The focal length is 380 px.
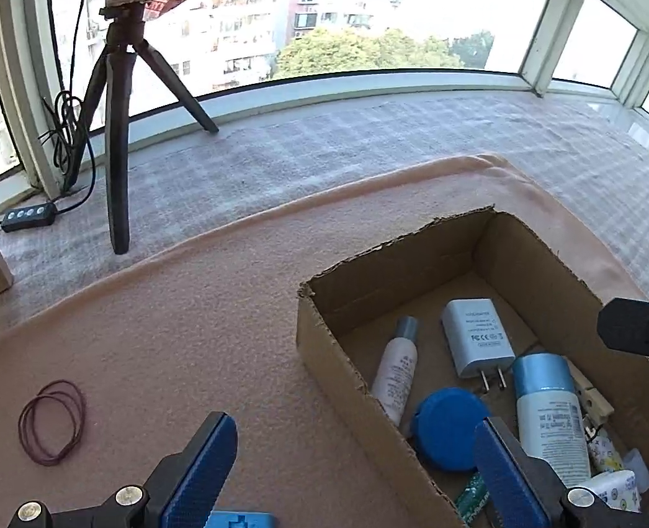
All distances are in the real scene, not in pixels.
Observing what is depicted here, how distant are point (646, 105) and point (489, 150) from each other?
120.4 centimetres

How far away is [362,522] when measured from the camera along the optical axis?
166 mm

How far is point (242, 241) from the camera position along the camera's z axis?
0.958ft

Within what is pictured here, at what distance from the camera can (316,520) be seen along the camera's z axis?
16.6 centimetres

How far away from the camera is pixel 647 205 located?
46.3cm

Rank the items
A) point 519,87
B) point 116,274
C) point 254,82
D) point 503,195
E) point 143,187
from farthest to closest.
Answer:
point 519,87 > point 254,82 > point 503,195 > point 143,187 > point 116,274

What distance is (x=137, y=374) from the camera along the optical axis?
21.2cm

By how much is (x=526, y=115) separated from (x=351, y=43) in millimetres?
340

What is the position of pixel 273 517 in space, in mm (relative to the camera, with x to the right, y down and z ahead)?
(-29, 130, 165)

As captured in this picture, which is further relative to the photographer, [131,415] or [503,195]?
[503,195]

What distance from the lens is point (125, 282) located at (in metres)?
0.26

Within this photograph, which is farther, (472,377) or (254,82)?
(254,82)

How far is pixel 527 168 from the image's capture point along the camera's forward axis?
1.451 ft

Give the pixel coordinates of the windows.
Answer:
[416, 2]

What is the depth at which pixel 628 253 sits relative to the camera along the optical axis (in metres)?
0.36

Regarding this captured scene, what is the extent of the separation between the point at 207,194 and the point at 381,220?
0.16 m

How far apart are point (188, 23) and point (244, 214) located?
0.834ft

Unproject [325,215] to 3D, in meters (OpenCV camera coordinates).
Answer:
(0.001, -0.041, 0.320)
